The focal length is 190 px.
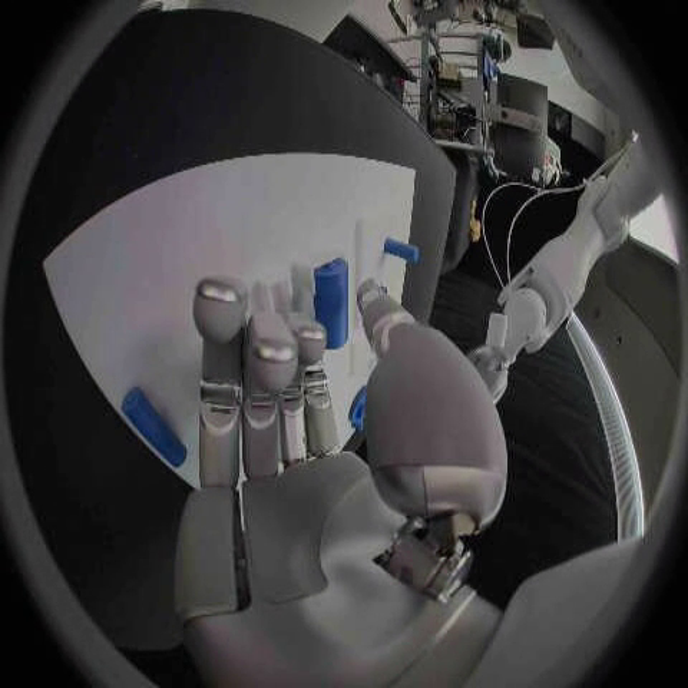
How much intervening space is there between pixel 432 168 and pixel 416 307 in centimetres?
28.0

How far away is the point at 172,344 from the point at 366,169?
20.6 cm

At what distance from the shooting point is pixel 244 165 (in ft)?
0.29

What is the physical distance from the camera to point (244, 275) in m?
0.11

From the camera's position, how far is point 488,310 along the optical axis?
1.90 metres

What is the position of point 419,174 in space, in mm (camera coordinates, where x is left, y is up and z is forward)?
(-137, 229, 262)

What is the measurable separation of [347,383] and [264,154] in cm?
24.4

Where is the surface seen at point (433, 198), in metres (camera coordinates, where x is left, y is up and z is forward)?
(-0.210, 0.255, 0.350)

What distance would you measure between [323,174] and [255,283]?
0.09 metres

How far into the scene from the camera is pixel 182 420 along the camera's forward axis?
0.10 meters

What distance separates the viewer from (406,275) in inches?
13.77

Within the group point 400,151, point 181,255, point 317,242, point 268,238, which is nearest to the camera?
point 181,255

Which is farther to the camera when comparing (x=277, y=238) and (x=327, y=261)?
(x=327, y=261)

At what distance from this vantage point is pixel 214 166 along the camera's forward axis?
0.08 m

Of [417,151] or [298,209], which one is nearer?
[298,209]

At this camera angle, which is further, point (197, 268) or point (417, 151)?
point (417, 151)

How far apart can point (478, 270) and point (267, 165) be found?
3410mm

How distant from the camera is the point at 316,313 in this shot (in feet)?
0.52

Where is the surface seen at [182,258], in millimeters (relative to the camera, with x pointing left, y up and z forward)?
(85, 37, 81)

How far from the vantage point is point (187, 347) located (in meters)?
0.10

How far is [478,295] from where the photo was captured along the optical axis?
6.987 feet

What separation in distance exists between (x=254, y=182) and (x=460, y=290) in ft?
8.95

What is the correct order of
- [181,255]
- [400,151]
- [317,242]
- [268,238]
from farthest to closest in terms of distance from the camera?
[400,151] > [317,242] > [268,238] > [181,255]
